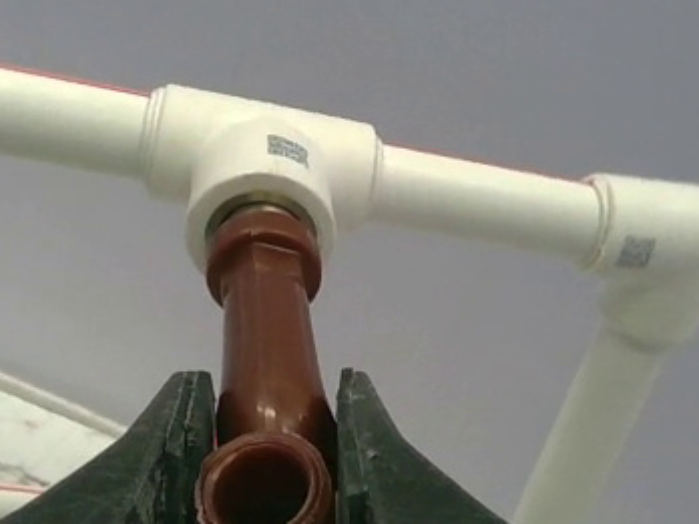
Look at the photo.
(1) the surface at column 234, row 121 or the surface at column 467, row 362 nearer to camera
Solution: the surface at column 234, row 121
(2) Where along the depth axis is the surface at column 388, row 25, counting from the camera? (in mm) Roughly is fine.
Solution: 475 mm
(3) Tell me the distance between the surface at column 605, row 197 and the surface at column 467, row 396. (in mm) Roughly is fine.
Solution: 348 mm
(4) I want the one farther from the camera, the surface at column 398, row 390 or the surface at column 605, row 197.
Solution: the surface at column 398, row 390
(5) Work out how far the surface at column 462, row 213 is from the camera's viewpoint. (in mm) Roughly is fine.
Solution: 228 mm
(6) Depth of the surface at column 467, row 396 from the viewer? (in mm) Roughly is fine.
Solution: 565 mm
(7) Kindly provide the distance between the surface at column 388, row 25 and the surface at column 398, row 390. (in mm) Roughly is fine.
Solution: 256 mm
